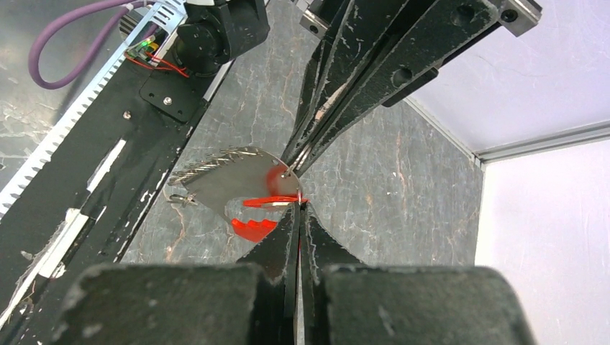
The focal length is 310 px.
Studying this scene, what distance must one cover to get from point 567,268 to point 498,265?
0.129 metres

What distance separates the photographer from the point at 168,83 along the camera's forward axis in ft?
1.365

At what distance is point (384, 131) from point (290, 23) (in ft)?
0.920

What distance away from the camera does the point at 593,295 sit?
569 mm

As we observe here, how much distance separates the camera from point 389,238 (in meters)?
0.603

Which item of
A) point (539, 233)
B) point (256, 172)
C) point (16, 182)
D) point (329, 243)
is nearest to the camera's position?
point (329, 243)

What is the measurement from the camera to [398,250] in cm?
61.0

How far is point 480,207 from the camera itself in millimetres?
803

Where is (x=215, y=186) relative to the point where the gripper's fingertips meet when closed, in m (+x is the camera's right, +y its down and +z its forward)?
(-0.054, -0.009, 0.045)

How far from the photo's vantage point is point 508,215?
30.06 inches

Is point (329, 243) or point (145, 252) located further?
point (145, 252)

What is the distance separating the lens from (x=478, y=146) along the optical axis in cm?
88.1

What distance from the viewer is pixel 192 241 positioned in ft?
1.330

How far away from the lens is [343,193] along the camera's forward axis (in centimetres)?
56.0

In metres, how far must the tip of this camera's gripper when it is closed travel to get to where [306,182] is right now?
0.371

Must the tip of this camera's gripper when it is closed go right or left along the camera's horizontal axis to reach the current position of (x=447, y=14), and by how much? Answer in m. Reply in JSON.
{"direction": "right", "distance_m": 0.056}

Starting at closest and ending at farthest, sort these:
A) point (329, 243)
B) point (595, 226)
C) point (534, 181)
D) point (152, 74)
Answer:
point (329, 243), point (152, 74), point (595, 226), point (534, 181)

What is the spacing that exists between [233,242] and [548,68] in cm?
68.1

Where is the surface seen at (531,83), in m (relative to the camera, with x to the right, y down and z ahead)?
(0.481, -0.191, 0.650)

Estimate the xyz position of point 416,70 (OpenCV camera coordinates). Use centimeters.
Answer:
(4.9, -4.5, 13.4)

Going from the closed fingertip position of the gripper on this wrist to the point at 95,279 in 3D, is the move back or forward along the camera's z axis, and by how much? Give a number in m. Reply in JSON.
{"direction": "back", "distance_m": 0.116}

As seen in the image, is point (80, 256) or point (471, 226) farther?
point (471, 226)

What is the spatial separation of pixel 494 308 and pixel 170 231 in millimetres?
413

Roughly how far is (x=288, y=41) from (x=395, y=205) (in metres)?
0.378

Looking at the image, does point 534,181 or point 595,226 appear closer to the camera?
point 595,226

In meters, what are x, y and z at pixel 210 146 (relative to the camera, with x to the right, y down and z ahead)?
(-0.132, -0.038, 0.442)

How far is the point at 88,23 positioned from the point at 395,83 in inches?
16.39
